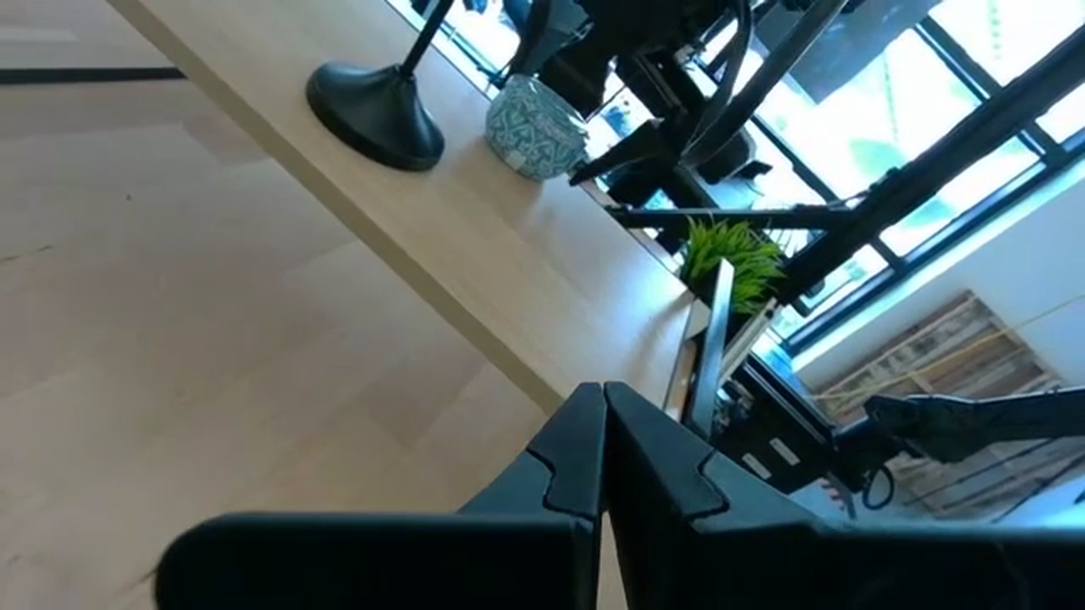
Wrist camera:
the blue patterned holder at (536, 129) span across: 61 mm
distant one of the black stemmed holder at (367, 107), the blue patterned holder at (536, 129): The blue patterned holder
